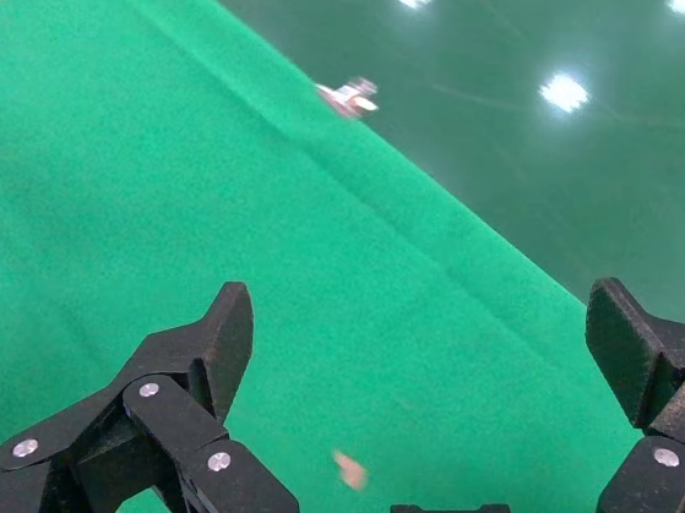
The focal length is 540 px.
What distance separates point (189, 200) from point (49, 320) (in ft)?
0.666

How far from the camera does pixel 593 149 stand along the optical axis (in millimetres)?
601

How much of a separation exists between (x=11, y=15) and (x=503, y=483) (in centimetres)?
102.5

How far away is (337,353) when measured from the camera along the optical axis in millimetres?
539

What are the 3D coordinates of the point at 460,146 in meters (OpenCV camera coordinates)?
(0.143, -0.133, 0.638)

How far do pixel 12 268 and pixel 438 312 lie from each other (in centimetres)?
50.2

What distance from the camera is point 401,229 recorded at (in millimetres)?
596

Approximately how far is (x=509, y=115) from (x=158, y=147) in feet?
1.487

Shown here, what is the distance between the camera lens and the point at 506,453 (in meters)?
0.463

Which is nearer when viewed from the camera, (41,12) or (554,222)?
(554,222)

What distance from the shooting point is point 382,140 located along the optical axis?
26.11 inches

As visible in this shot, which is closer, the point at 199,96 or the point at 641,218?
the point at 641,218

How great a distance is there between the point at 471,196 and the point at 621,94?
241 millimetres

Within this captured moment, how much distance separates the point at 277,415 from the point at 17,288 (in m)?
0.355

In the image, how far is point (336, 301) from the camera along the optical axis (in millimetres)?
566

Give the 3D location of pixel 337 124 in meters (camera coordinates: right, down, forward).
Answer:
(-0.005, -0.169, 0.690)

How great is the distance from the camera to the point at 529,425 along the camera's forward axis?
471mm

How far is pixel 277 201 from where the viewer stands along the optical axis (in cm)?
64.6

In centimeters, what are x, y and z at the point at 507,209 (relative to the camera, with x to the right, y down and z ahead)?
(18.5, -5.2, 58.4)

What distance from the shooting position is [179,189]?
0.681m

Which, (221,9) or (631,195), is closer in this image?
(631,195)
